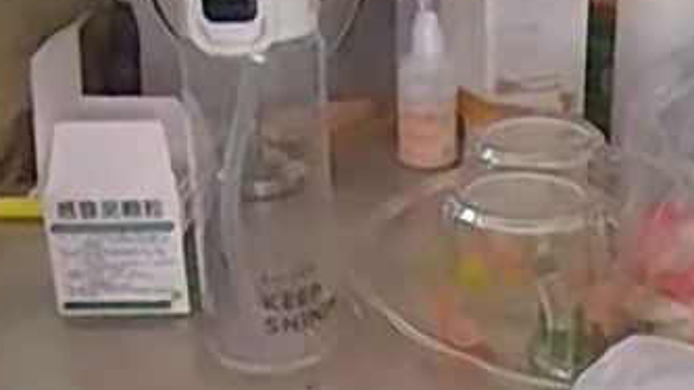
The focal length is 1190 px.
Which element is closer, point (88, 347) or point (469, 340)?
point (469, 340)

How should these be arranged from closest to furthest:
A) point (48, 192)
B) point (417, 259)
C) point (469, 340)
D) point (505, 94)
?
point (469, 340) < point (48, 192) < point (417, 259) < point (505, 94)

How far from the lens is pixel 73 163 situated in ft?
2.29

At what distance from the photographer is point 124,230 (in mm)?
703

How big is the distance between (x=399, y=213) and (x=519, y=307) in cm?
20.9

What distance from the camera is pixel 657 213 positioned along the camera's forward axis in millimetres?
600

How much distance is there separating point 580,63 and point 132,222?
397 millimetres

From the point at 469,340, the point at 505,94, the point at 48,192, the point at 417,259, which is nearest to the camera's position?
the point at 469,340

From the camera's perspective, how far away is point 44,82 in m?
0.68

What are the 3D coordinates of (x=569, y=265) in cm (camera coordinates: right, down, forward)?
(11.1, 3.5, 58.7)

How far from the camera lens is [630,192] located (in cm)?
60.7

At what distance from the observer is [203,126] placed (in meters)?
0.64

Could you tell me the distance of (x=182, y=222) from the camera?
2.223 feet

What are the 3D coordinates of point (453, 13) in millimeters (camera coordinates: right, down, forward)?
(84, -143, 940)

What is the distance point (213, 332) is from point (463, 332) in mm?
136

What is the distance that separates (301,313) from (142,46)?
1.791 feet

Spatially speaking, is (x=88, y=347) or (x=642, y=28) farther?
(x=642, y=28)

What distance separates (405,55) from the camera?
0.94 metres

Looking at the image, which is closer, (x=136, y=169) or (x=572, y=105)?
(x=136, y=169)

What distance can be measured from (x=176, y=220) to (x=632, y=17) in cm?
38.0

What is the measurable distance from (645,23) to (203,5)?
0.41m

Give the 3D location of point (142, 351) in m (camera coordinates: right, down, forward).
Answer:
(-0.118, 0.091, 0.699)

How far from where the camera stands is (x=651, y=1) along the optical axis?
846 mm
